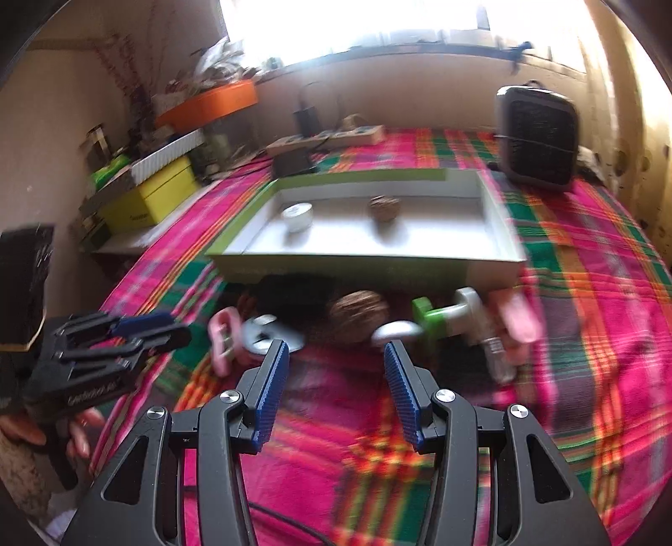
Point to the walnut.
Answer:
[357, 313]

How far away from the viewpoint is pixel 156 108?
46.1cm

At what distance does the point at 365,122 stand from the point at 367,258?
0.494 metres

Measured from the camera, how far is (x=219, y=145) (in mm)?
528

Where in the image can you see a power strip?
(328,137)

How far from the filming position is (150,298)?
0.245 metres

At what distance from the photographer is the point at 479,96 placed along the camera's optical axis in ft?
1.333

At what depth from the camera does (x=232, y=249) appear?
0.767 ft

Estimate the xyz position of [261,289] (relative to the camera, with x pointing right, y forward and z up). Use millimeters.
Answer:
(-53, 184, -6)

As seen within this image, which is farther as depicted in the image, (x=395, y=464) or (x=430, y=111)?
(x=430, y=111)

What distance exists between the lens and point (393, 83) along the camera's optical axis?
46.2cm

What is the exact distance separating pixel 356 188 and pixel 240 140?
493 millimetres

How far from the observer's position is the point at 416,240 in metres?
0.213

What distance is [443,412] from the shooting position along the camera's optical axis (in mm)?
69

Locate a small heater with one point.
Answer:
[536, 139]

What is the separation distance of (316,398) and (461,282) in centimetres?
11.4

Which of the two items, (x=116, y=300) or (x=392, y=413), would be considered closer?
(x=392, y=413)

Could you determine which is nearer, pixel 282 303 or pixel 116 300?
pixel 282 303

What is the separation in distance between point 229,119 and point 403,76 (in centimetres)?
43.5

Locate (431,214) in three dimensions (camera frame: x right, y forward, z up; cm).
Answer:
(9.6, 23.6, 6.7)
